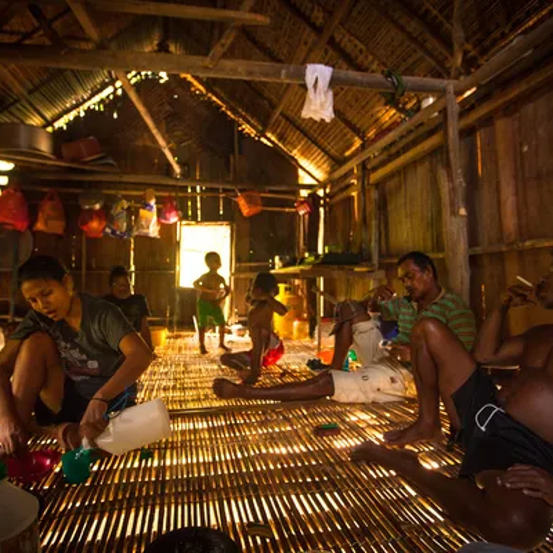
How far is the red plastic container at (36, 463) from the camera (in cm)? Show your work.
Opposite edges: (6, 466), (59, 461)
Actual size ~ 30.7 cm
Apparent size = sqrt((59 - 6)**2 + (466 - 461)**2) = 53 px
Focal length ~ 370 px
Depth = focal length * actual size / apparent size = 370 * 30.7 / 53 = 214.3 cm
